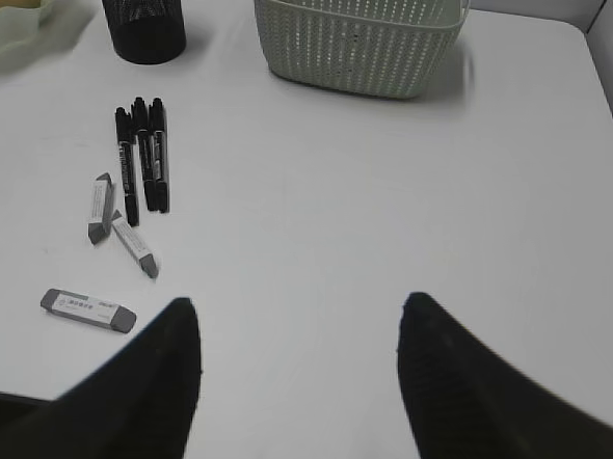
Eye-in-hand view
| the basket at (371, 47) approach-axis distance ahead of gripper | 0.391 meters. |
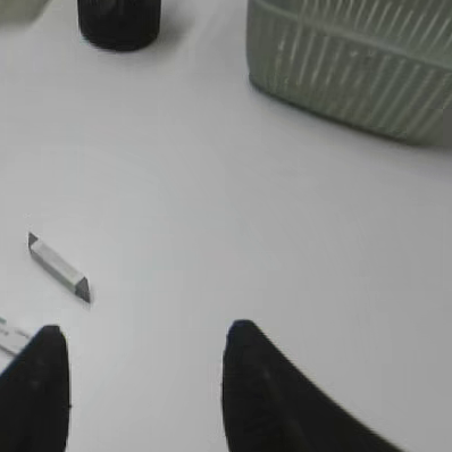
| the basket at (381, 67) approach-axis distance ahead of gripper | 0.318 meters. |
